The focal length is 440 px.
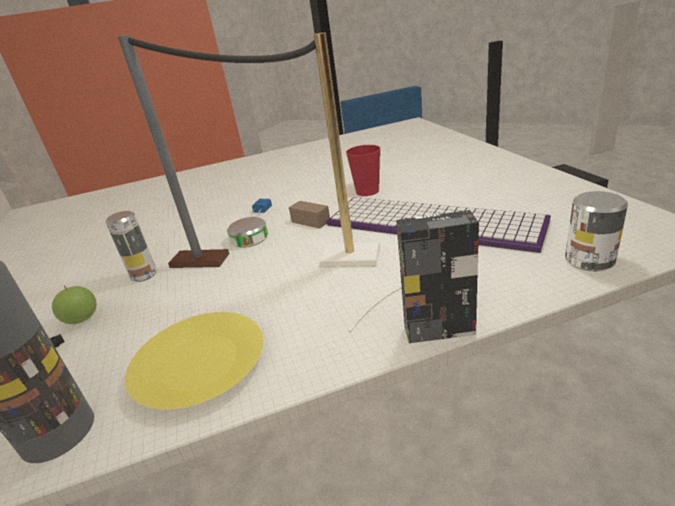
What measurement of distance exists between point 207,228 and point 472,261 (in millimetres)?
693

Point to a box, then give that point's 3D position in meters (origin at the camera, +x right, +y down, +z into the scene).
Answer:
[309,214], at (-0.062, -0.084, 0.969)

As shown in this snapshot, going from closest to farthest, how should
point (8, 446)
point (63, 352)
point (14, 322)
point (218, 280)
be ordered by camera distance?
point (14, 322), point (8, 446), point (63, 352), point (218, 280)

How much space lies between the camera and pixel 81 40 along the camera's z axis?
1.69m

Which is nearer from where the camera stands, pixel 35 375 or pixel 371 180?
pixel 35 375

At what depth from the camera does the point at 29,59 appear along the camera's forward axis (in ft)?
5.47

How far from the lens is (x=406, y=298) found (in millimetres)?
582

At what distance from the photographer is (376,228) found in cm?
91.4

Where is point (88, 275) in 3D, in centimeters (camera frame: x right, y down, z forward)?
(-52.3, 4.7, 92.9)

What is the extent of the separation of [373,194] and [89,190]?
1446 millimetres

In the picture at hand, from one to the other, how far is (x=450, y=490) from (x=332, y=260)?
2.352ft

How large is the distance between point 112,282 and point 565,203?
3.079ft

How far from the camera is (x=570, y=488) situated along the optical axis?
3.534 feet

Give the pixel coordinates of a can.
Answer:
(247, 232)

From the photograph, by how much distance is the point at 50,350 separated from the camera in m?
0.51

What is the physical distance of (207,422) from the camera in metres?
0.55

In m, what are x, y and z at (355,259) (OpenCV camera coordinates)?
(0.033, 0.012, 0.810)

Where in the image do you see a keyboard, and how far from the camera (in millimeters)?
(491, 222), 857 millimeters

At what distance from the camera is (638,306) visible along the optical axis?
5.239 ft

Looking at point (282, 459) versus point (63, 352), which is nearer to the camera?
point (63, 352)
